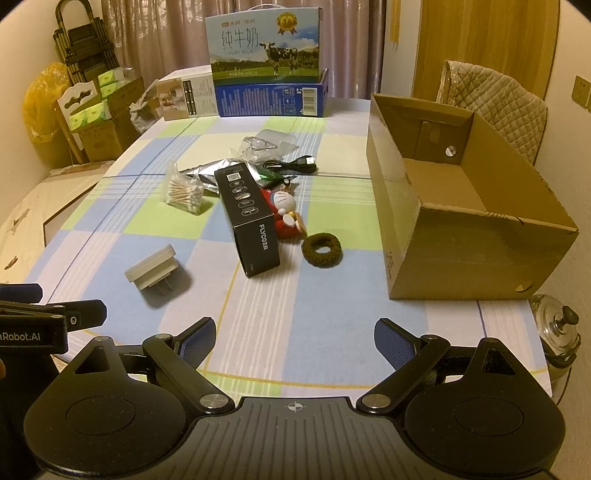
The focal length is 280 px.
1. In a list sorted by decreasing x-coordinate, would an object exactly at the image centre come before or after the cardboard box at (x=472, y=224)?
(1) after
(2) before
(1) after
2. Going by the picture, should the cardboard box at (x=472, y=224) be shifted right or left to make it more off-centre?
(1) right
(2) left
(1) right
